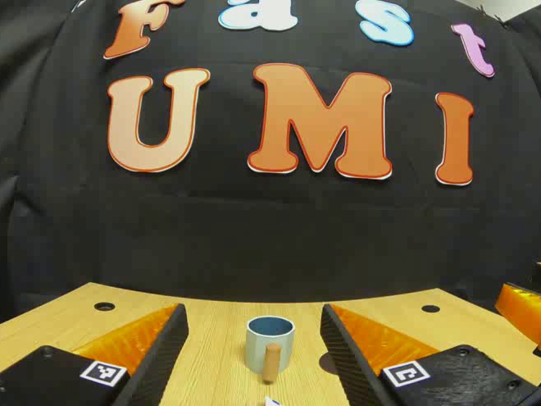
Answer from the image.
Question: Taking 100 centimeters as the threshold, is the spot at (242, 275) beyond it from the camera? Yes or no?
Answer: no

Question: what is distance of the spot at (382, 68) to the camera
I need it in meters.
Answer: 0.660 meters

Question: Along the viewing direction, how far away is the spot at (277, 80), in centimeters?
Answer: 64.8 centimeters

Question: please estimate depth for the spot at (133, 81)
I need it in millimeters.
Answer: 631 millimeters

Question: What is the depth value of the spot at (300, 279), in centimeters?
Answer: 70.9 centimeters

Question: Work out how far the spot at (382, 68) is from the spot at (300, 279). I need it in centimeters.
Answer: 76.1 centimeters

